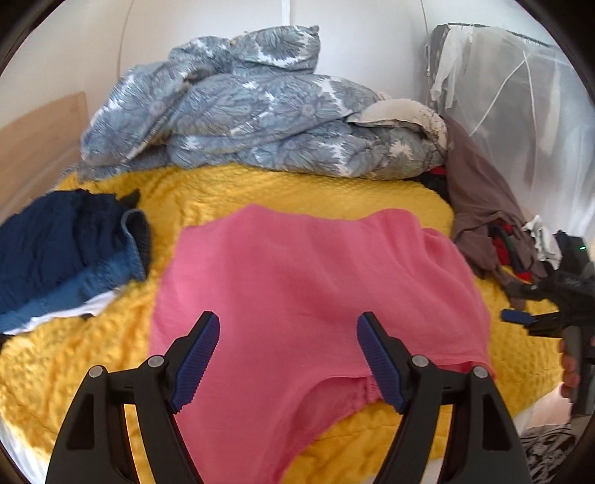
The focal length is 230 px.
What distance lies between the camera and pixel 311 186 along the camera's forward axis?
1.551 feet

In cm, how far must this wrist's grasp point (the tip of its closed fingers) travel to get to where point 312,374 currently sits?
5.8

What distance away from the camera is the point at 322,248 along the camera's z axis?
0.223 meters

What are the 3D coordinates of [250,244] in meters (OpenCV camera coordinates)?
(-0.036, -0.009, 0.206)

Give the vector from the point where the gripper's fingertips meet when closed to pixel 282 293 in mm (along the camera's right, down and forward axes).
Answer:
(-6, -2, 56)

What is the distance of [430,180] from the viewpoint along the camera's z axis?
0.539 meters

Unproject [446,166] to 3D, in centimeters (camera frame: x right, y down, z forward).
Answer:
(44.1, -24.4, 49.3)

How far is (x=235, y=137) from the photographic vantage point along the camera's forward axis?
430mm

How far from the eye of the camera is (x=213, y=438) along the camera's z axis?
112 millimetres

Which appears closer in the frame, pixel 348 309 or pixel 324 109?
pixel 348 309

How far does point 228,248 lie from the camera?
203mm

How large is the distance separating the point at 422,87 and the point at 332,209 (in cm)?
141.6

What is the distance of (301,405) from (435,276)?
18.8cm

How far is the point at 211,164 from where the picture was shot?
0.518m

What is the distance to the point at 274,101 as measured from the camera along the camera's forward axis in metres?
0.381

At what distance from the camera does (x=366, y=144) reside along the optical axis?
487mm

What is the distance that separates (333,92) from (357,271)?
447mm

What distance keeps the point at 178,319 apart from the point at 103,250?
0.450 feet

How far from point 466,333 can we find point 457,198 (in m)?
0.454

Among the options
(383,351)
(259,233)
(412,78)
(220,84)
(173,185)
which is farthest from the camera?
(412,78)

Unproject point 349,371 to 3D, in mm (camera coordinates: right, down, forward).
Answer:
(44, 87, 149)

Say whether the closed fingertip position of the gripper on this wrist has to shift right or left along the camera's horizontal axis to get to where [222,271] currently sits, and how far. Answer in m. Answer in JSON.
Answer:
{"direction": "left", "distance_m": 0.058}

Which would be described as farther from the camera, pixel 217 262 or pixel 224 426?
pixel 217 262

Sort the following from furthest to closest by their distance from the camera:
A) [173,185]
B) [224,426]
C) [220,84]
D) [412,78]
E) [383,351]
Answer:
1. [412,78]
2. [173,185]
3. [220,84]
4. [224,426]
5. [383,351]

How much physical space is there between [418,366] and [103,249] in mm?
300

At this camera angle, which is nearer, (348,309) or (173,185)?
(348,309)

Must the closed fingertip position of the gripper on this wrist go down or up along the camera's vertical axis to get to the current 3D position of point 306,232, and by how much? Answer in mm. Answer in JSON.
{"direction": "up", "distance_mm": 57}
